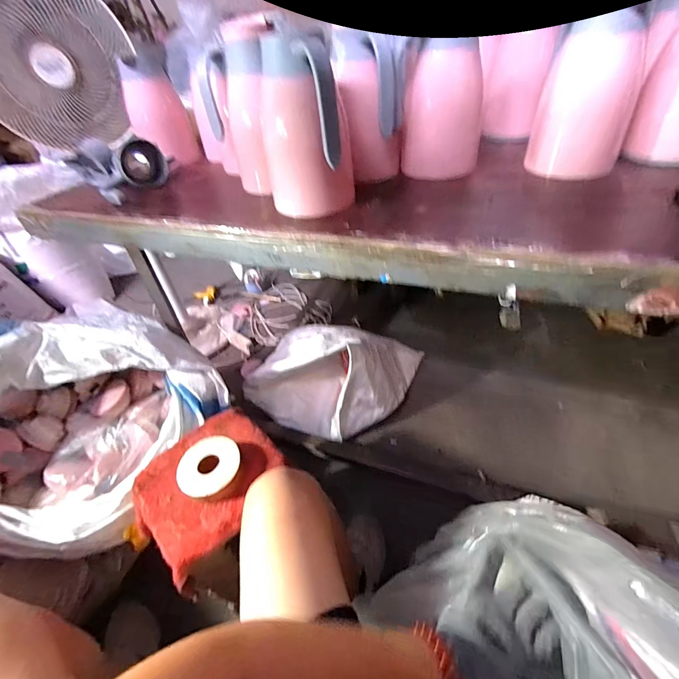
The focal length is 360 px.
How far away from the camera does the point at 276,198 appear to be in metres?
0.604

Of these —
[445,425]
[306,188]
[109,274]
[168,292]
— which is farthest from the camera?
[109,274]

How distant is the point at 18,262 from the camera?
1591 millimetres

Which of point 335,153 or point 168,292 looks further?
point 168,292

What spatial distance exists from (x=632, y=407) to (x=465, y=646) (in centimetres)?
102.4

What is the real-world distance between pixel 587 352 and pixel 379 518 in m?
0.927

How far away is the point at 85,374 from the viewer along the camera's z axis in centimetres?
72.1

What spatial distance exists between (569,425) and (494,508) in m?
0.631

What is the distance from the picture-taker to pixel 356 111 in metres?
0.591

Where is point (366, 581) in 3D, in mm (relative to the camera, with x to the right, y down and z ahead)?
(54, 489, 719)

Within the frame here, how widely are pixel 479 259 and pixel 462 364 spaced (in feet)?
3.494

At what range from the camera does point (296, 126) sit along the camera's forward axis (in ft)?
1.695

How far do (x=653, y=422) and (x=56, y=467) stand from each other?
1483 mm

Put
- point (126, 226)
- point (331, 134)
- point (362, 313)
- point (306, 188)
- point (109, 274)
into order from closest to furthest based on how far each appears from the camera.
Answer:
point (331, 134) < point (306, 188) < point (126, 226) < point (362, 313) < point (109, 274)

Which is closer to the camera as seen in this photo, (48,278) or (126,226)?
(126,226)

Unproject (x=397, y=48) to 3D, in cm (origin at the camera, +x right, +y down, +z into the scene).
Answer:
(8.8, -44.6, 54.3)

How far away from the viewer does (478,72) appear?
1.885 feet

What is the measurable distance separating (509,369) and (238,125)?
1.153 m

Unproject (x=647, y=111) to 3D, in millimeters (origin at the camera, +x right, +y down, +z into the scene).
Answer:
(503, -372, 580)

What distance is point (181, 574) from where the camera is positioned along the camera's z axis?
1.658 ft

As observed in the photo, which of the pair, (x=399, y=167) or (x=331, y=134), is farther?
(x=399, y=167)

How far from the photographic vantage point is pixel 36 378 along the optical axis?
69.6 cm

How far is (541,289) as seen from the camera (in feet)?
1.419
